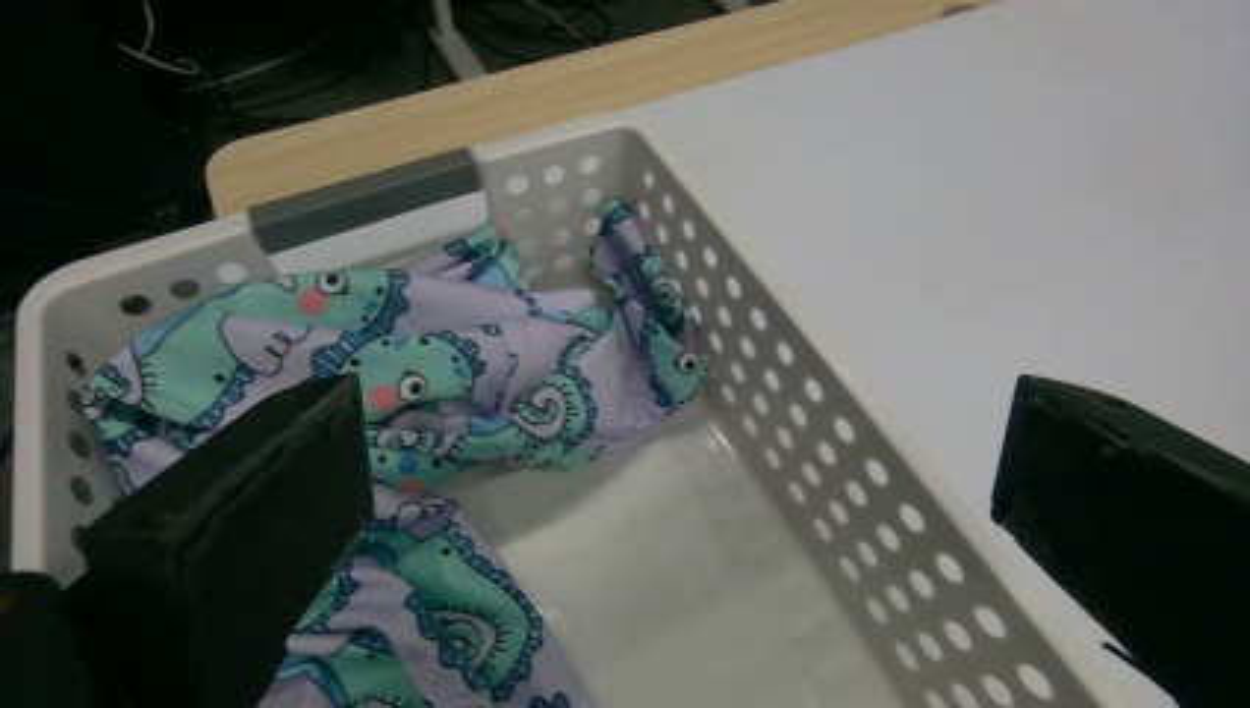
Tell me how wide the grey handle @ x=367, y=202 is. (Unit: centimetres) 1.6
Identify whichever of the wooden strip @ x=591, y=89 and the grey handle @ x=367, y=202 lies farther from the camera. wooden strip
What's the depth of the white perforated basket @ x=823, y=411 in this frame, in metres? 0.194
